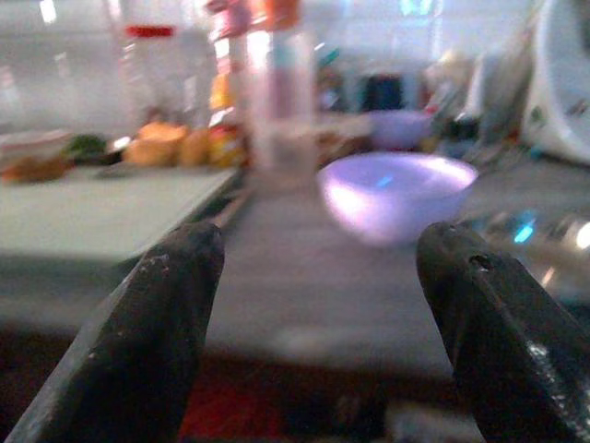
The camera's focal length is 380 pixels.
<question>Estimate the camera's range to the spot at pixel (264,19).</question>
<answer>It's about 17.2 inches away.</answer>
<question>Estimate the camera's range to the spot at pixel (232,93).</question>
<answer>It's about 21.5 inches away.</answer>
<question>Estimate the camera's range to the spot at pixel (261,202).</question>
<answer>It's about 18.5 inches away.</answer>
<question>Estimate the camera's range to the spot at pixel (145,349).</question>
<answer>It's about 2.3 inches away.</answer>
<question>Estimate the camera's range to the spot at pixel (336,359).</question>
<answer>It's about 9.2 inches away.</answer>
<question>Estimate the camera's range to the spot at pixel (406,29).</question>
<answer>It's about 30.0 inches away.</answer>
